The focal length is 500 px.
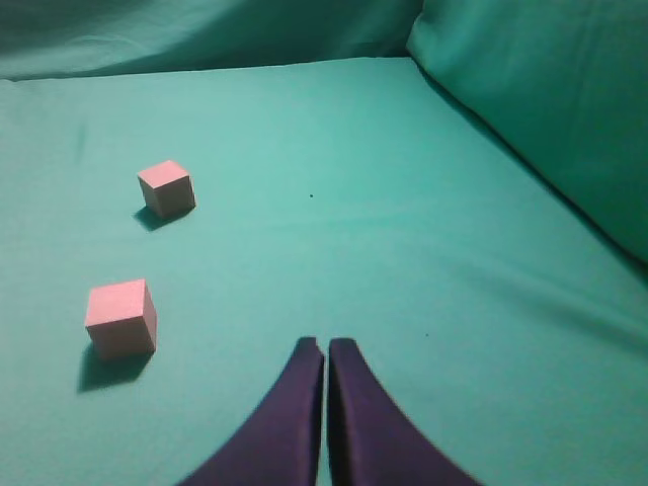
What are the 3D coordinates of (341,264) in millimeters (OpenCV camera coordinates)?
(11, 27, 340)

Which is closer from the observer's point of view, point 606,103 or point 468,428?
point 468,428

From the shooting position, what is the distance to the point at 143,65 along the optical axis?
2.222 ft

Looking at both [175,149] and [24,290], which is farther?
[175,149]

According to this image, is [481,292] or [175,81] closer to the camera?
[481,292]

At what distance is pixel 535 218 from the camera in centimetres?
36.8

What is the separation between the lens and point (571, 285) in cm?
31.3

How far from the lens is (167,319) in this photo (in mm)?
309

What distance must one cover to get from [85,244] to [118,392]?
14.4cm

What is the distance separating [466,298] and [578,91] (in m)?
0.171

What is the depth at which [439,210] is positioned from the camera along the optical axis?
384mm

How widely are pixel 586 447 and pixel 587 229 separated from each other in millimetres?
172

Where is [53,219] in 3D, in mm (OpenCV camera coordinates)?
(-218, -4, 400)

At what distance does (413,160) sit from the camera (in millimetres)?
446

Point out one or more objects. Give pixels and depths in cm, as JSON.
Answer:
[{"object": "cubes", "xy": [165, 188], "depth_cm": 38.0}]

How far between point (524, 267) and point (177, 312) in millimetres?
225

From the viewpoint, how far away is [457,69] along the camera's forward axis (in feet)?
1.721

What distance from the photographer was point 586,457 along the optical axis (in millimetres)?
228
